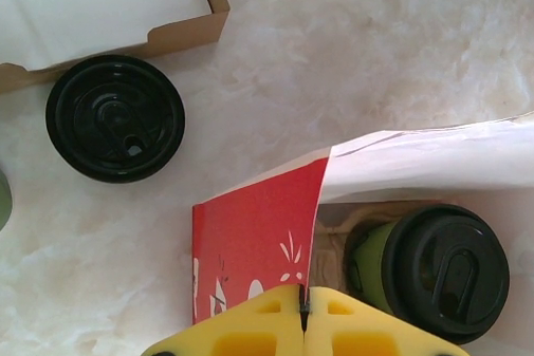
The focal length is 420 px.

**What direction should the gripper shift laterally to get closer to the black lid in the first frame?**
left

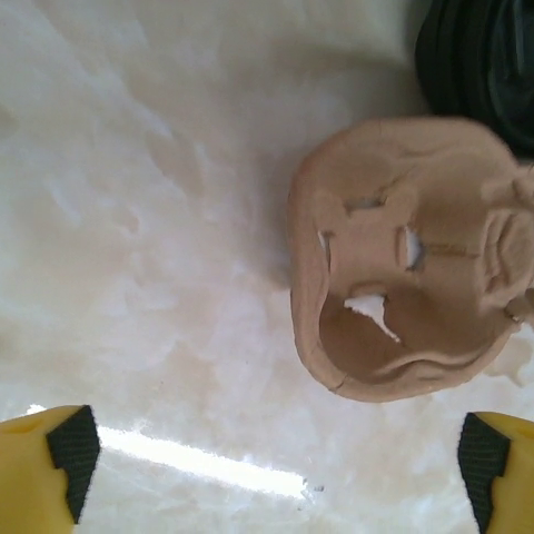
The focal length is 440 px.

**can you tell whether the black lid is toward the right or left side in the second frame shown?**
right

